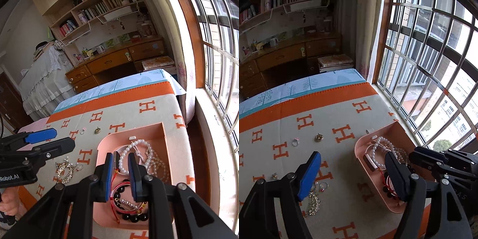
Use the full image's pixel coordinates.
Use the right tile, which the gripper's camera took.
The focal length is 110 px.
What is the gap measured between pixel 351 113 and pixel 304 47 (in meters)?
0.887

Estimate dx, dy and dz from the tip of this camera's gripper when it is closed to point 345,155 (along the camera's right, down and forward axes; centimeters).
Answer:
(-2.1, 4.2, 12.1)

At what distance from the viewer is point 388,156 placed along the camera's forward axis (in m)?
0.107

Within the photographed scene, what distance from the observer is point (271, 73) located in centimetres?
88.8

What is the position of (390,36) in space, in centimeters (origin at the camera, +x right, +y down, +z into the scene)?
(26.1, -65.1, 68.0)

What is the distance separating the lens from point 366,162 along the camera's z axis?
0.234m

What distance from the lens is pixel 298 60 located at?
2.993ft

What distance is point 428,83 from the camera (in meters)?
0.525

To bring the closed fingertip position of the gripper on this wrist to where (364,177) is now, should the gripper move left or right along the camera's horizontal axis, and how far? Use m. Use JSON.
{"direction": "right", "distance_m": 0.023}

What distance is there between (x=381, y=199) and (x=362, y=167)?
73 mm

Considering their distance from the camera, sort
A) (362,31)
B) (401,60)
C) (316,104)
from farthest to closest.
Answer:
(401,60) > (362,31) > (316,104)

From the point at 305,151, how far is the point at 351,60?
0.785 meters

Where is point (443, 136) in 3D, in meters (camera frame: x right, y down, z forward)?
(0.481, 0.087, 0.501)

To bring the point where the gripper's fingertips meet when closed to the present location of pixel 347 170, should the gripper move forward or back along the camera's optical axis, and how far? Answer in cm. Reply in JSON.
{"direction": "forward", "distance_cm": 10.1}

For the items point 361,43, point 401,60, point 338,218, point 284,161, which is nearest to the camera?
point 338,218

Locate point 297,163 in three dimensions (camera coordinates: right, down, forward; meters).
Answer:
(-0.141, 0.101, 0.221)

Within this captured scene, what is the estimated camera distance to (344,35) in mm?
851

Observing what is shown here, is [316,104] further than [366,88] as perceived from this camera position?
No

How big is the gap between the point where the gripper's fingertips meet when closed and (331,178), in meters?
0.129

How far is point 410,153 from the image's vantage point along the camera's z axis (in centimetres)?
15.3

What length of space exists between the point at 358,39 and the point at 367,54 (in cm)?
13.4

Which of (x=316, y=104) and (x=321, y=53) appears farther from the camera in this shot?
(x=321, y=53)

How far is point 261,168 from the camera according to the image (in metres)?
0.189

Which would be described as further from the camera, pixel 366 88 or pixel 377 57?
pixel 377 57

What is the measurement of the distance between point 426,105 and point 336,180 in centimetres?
64.0

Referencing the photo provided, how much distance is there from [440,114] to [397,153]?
0.445 meters

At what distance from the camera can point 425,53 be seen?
47.4cm
